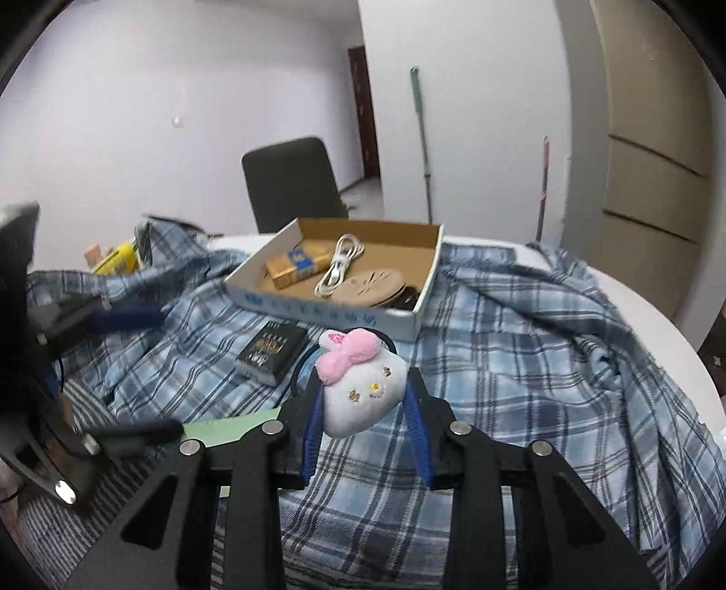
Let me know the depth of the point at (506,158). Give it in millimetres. 1039 mm
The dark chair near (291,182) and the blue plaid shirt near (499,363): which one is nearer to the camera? the blue plaid shirt
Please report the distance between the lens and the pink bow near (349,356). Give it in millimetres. 109 mm
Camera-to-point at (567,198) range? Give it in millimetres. 974 mm
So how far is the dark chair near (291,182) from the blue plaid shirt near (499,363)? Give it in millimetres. 1039 mm
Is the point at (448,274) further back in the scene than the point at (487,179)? no
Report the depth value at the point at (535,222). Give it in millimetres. 1151 mm
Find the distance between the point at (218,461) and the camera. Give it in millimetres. 65 mm
